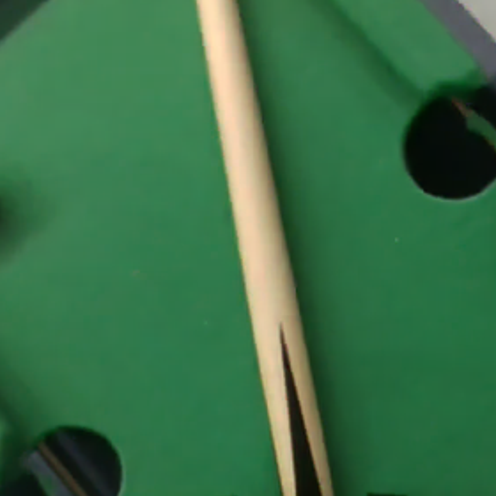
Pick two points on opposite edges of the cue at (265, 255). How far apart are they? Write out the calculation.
Real size ≈ 1.5 cm
Opposite edges: (242, 260), (287, 251)
Apparent size = √((287 - 242)² + (260 - 251)²) = 46 px
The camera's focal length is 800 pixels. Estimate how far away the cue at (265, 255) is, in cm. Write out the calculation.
Distance from the camera = focal length · real size / apparent size = 800 · 1.5 / 46 = 26.1 cm
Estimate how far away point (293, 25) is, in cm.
27.4
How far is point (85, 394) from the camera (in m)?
0.28
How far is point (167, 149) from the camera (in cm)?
27.8
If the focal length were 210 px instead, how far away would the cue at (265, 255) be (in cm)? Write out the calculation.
Distance from the camera = focal length · real size / apparent size = 210 · 1.5 / 46 = 6.8 cm
